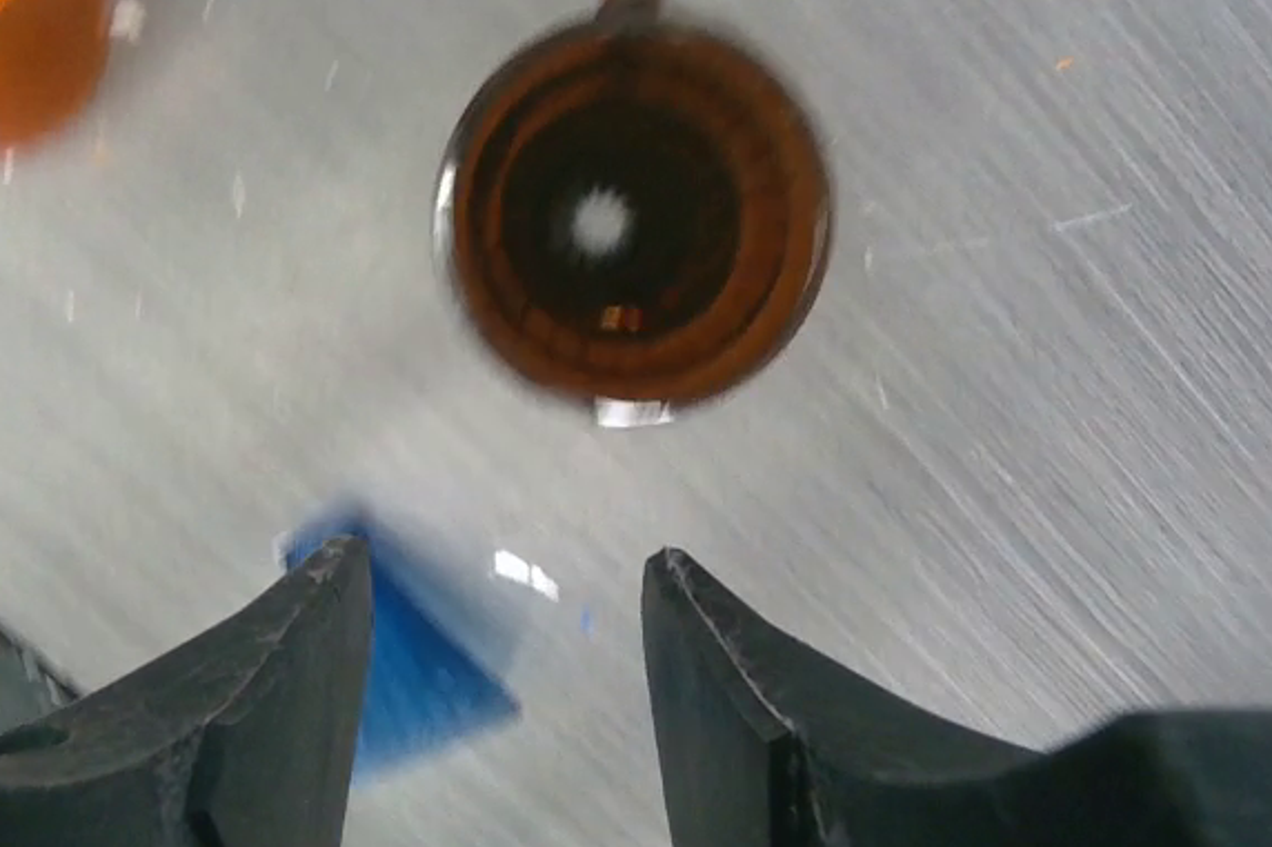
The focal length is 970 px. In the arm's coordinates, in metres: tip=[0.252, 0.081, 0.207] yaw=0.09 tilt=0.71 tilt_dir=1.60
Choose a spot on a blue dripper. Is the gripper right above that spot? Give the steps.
Blue dripper: pixel (430, 668)
Spot straight below the gripper: (483, 402)
Gap right in the picture ≈ -0.020 m
Gap up in the picture ≈ -0.087 m
Picture right, in the arm's axes = (cos(yaw), sin(yaw)) = (cos(0.09), sin(0.09)) = (0.996, 0.090)
Picture up, in the arm's axes = (-sin(yaw), cos(yaw)) = (-0.090, 0.996)
Move = gap right × picture right + gap up × picture up = -0.020 × (0.996, 0.090) + (-0.087) × (-0.090, 0.996) = (-0.012, -0.088) m
Target = tip + move = (0.252, 0.081) + (-0.012, -0.088) = (0.240, -0.007) m
Length of the move = √((-0.012)² + (-0.088)²) = 0.089 m
Lined up (within 0.02 m)? 0.089 ≥ 0.02, so no
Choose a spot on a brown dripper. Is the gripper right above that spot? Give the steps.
Brown dripper: pixel (632, 212)
Spot straight below the gripper: (483, 402)
Gap right in the picture ≈ 0.051 m
Gap up in the picture ≈ 0.066 m
Picture right, in the arm's axes = (cos(yaw), sin(yaw)) = (cos(0.09), sin(0.09)) = (0.996, 0.090)
Picture up, in the arm's axes = (-sin(yaw), cos(yaw)) = (-0.090, 0.996)
Move = gap right × picture right + gap up × picture up = 0.051 × (0.996, 0.090) + 0.066 × (-0.090, 0.996) = (0.045, 0.070) m
Target = tip + move = (0.252, 0.081) + (0.045, 0.070) = (0.297, 0.151) m
Length of the move = √(0.045² + 0.070²) = 0.083 m
Lined up (within 0.02 m)? 0.083 ≥ 0.02, so no
